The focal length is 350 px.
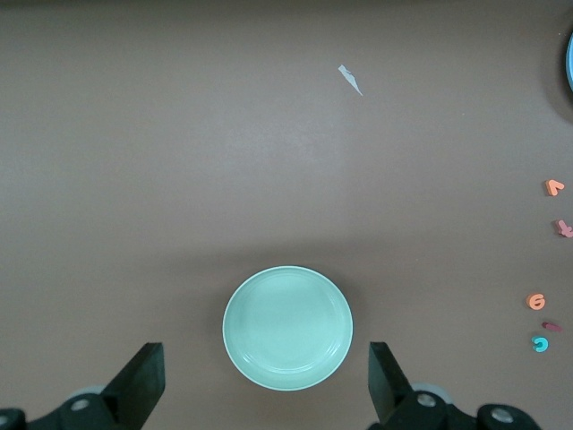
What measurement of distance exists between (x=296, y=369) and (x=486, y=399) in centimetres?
32.4

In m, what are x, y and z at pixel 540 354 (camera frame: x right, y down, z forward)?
(0.415, 0.223, 0.568)

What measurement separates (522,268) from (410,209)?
21.0 centimetres

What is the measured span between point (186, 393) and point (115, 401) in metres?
0.507

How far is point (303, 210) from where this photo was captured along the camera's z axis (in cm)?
53.3

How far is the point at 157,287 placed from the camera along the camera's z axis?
1.762 feet

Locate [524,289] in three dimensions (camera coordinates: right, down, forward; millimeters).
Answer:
(380, 115, 556)

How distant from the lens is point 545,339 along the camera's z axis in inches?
22.11

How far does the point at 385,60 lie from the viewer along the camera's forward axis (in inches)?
20.27

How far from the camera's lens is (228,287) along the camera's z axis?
0.541m

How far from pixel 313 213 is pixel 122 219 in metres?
0.292

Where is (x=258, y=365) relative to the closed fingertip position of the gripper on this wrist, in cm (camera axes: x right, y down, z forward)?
(-3.8, 16.7, 37.8)

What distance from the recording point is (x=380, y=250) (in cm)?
54.2

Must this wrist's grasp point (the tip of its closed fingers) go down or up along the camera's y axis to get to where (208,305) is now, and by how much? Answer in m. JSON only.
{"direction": "down", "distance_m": 0.074}

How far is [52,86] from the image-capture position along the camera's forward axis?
50.3 centimetres

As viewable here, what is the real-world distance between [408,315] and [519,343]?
19.4 centimetres

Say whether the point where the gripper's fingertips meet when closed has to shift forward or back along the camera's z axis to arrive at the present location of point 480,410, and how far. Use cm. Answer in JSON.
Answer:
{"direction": "back", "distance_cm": 6.5}

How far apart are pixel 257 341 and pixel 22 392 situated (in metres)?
0.382

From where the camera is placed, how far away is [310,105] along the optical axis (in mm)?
518

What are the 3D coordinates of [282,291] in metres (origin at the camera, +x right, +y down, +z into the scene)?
(-0.010, 0.112, 0.537)

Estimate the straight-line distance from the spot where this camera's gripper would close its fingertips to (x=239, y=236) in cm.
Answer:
37.7

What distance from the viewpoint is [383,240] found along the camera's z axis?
1.775 ft
